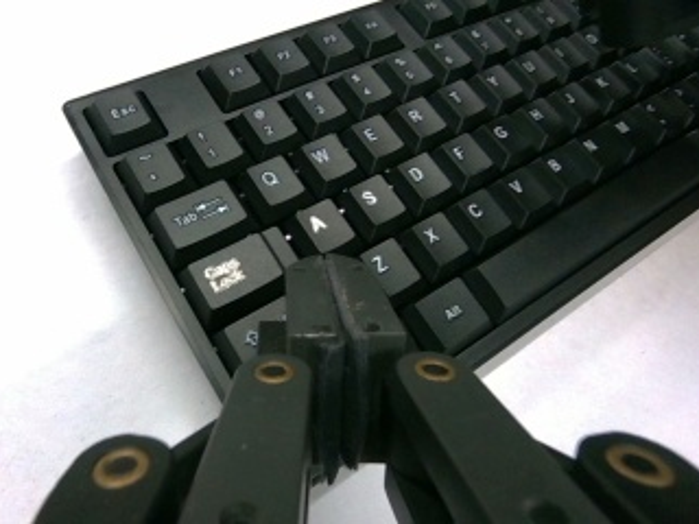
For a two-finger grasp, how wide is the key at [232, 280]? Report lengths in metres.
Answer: 0.017 m
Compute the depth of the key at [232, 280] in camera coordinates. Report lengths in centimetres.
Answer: 12.3 cm
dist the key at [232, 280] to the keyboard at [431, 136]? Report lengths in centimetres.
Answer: 8.2 cm
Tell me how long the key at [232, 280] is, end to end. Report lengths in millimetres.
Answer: 25 mm
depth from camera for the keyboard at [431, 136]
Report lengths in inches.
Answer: 6.1 in
